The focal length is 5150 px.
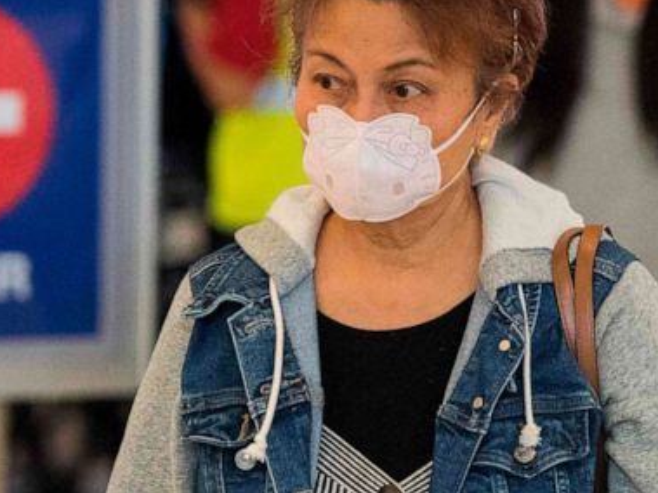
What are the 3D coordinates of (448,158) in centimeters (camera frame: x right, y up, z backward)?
(10, 7, -421)

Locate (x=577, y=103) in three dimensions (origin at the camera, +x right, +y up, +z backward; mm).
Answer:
(401, 231, -8310)

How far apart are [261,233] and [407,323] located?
0.15 m

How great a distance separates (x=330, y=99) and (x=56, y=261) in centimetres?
206

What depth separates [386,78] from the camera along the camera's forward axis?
13.6 ft

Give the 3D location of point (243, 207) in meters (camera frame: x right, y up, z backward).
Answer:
(-0.18, 0.08, -10.68)

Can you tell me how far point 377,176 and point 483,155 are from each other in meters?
0.38

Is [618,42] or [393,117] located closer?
[393,117]

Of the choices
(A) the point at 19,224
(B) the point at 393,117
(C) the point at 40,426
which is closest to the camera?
(B) the point at 393,117

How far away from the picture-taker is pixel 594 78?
330 inches

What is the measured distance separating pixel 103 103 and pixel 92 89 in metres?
0.03

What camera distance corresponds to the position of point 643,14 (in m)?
8.45

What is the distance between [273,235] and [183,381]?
0.15 metres

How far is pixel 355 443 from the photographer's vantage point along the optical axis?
422cm

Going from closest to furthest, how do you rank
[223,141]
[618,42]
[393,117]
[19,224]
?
[393,117] < [19,224] < [618,42] < [223,141]

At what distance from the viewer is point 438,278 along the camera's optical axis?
170 inches

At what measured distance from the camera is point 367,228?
433 cm

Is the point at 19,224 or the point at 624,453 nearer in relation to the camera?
the point at 624,453

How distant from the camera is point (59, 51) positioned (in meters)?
6.18

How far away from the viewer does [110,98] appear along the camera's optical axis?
6.24 meters

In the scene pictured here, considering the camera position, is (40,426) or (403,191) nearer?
(403,191)

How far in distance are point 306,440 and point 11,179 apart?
2.03 metres

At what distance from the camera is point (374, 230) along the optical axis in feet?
14.2
